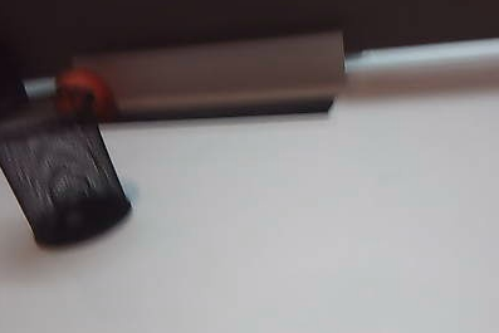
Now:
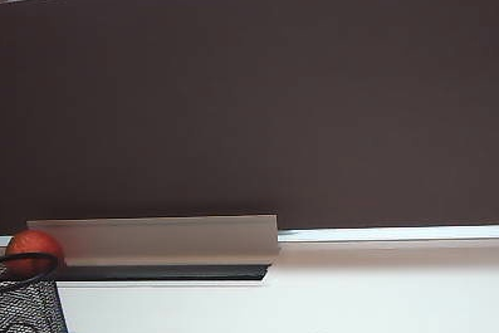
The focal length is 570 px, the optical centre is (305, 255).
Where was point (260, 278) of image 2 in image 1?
[326, 111]
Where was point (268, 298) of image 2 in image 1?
[335, 135]
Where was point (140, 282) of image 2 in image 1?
[194, 122]
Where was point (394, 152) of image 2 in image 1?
out of view
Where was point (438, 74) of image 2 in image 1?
out of view
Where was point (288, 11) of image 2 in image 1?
out of view
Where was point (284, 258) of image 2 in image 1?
[353, 85]
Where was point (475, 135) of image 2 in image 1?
out of view
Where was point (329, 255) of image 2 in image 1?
[406, 80]
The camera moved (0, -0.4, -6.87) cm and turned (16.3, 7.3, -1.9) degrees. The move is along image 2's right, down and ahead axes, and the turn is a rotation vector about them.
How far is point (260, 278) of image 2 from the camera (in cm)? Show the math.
In image 1: (326, 111)
Lens distortion: small
With the camera's turn undone = (326, 111) rotated by (-16.3, -7.3, 1.9) degrees = (255, 276)
Disparity in x = 255 - 260 = -5 px, too small to triangulate
Depth ≈ 69.3 cm
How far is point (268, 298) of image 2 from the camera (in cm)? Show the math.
In image 1: (335, 135)
Lens distortion: small
With the camera's turn undone = (335, 135) rotated by (-16.3, -7.3, 1.9) degrees = (263, 299)
Disparity in x = 263 - 268 = -5 px, too small to triangulate
Depth ≈ 63.5 cm
